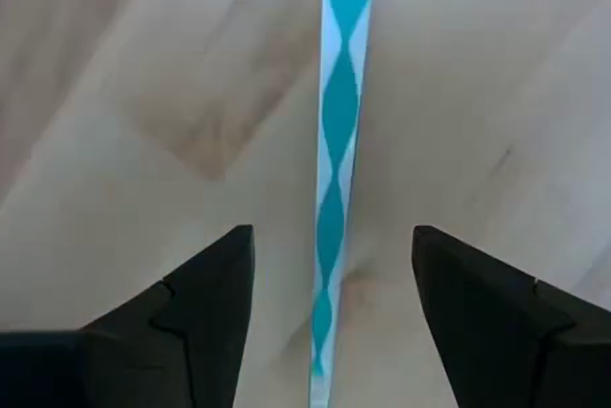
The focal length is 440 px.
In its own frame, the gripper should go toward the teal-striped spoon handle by 1 millimeter right and 52 millimeters up.
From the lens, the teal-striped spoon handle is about 105 millimeters away.
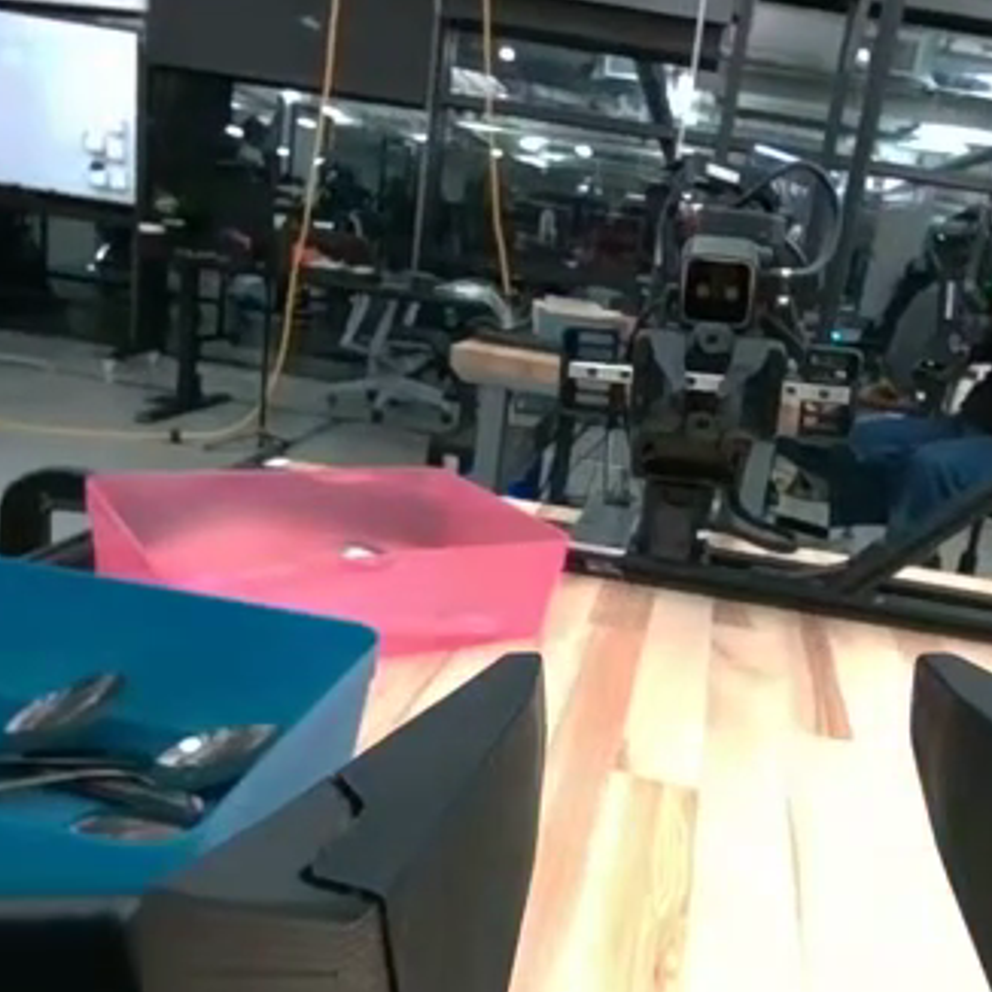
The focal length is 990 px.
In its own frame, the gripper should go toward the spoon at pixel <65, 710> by 260 millimeters left and 164 millimeters down.
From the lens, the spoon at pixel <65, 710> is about 424 millimeters away.
